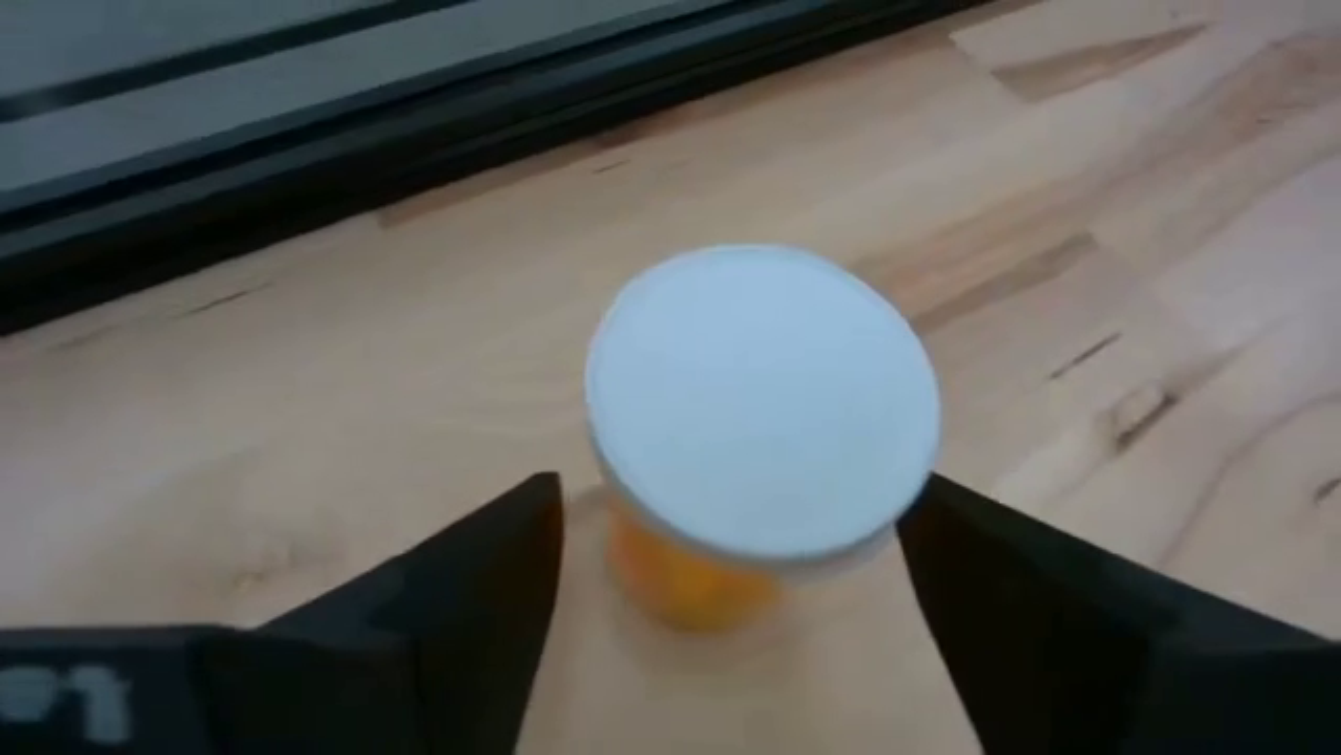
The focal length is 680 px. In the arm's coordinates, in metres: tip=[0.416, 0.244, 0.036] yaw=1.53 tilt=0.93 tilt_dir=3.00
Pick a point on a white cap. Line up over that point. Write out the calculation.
White cap: pixel (728, 475)
Spot straight below the gripper: (738, 502)
Error right in the image ≈ -0.007 m
Error up in the image ≈ -0.007 m (as if seen from straight overhead; perspective puts the point's pixel above the landing spot)
Image right, in the arm's axes = (cos(yaw), sin(yaw)) = (cos(1.53), sin(1.53)) = (0.041, 0.999)
Image up, in the arm's axes = (-sin(yaw), cos(yaw)) = (-0.999, 0.041)
Move = error right * image right + error up * image up = -0.007 * (0.041, 0.999) + (-0.007) * (-0.999, 0.041) = (0.007, -0.007) m
New position = tip + move = (0.416, 0.244) + (0.007, -0.007) = (0.423, 0.237) m
Distance to move = sqrt(0.007^2 + (-0.007)^2) = 0.010 m
Lined up before moving (within 0.02 m)? 0.010 < 0.02, so yes
